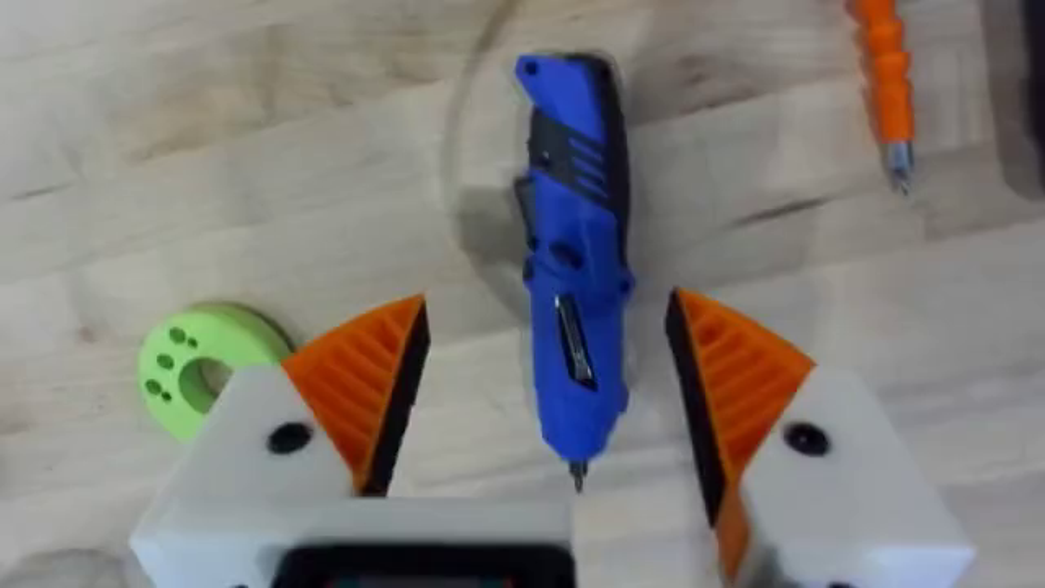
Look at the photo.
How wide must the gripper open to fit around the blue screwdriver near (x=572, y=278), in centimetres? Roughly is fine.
Somewhere near 5 cm.
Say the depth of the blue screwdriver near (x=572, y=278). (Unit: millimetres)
I'd say 283 mm.
